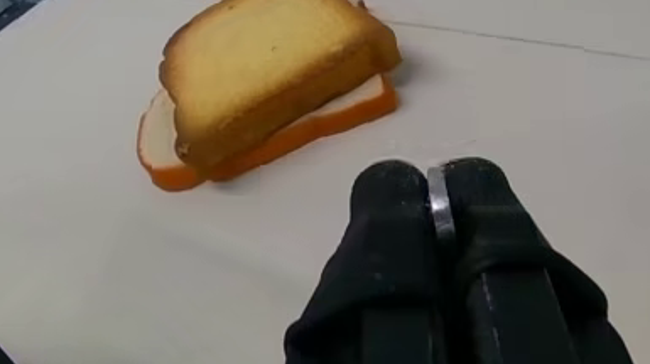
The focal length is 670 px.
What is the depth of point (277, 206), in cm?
29.6
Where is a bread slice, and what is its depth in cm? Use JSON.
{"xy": [284, 46], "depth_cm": 33.6}
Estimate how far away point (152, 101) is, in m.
0.383
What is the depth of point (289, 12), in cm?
36.2
